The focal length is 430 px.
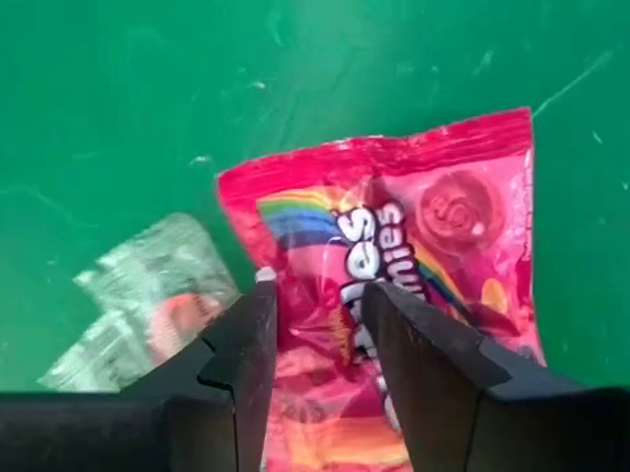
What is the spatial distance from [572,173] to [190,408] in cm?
10.7

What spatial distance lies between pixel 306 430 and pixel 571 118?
101 millimetres

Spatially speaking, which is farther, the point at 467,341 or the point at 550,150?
the point at 550,150

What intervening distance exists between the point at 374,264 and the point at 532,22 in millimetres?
72

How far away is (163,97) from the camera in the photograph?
120mm

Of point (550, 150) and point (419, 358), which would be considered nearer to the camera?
point (419, 358)

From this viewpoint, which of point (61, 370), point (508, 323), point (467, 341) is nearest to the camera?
point (467, 341)

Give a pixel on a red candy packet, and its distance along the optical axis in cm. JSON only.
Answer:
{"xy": [411, 283], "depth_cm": 10.3}

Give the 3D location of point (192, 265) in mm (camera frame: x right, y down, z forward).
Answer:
(-34, 8, 119)

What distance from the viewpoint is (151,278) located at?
119 mm

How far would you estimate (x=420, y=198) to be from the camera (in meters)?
0.103

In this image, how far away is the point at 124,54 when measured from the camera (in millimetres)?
121

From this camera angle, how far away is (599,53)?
10.7 cm

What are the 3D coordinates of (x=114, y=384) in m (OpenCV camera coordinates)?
(-0.058, 0.043, 0.122)

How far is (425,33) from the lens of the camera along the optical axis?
111 mm

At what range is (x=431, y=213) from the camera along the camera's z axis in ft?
0.338

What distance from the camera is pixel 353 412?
0.102 meters

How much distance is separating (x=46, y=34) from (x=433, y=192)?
0.398 ft
